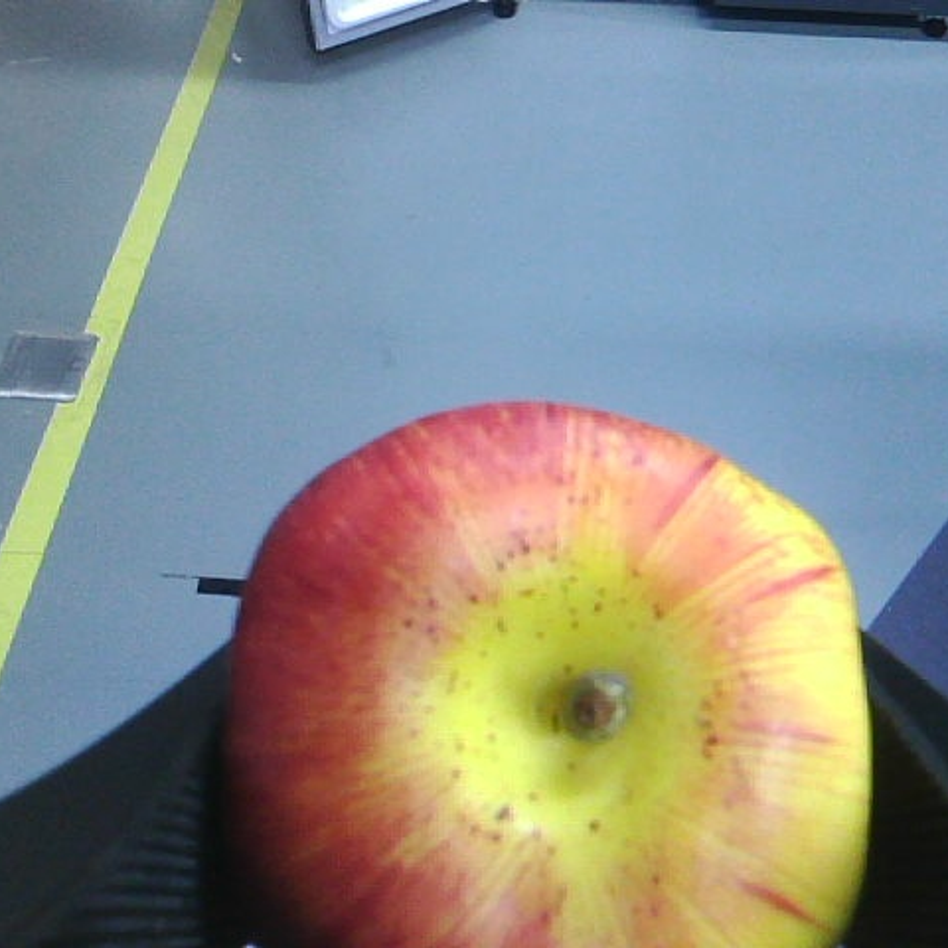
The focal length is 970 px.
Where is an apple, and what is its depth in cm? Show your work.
Pixel: (548, 686)
Endpoints: (232, 675), (862, 675)
Apparent size = 862 − 232 = 630 px
Actual size ≈ 6.2 cm
Distance from the camera = focal length × actual size ÷ apparent size = 970 × 6.2 ÷ 630 = 9.5 cm
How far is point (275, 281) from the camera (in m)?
1.47
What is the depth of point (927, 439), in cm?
133.6
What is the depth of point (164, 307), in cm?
143.2
